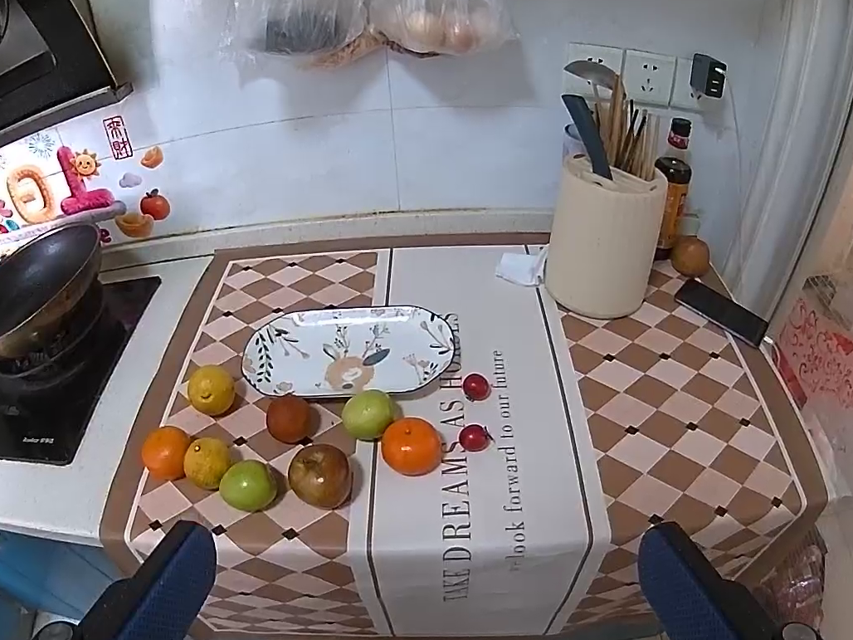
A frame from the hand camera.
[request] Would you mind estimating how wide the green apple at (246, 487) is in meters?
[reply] 0.055 meters
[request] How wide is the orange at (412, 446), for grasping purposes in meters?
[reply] 0.063 meters
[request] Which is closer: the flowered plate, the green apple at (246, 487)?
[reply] The green apple
